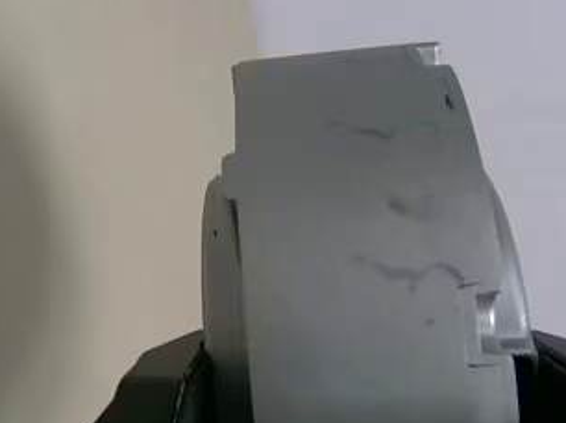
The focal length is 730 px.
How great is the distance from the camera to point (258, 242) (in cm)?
8.3

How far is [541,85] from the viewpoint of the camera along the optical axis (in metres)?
0.589

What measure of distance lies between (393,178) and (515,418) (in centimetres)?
3.1

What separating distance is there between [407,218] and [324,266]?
1.2cm

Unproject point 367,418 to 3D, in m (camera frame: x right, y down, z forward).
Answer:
(0.009, 0.022, 0.075)

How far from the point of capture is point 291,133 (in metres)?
0.095

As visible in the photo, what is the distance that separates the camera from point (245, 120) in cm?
9.9

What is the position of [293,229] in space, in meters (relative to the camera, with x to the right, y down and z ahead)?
(0.001, 0.002, 0.084)

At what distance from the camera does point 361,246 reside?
82mm

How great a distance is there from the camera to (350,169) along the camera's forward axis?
0.090 m

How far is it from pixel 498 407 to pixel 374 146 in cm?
3.5

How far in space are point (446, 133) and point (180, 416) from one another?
0.048 m

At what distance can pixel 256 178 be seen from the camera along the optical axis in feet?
0.295

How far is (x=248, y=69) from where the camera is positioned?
10.8 cm

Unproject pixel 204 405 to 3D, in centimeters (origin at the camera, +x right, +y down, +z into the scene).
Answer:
(-0.9, 2.3, 8.6)

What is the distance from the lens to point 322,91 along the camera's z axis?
0.333 feet

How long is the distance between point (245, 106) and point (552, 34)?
532 millimetres
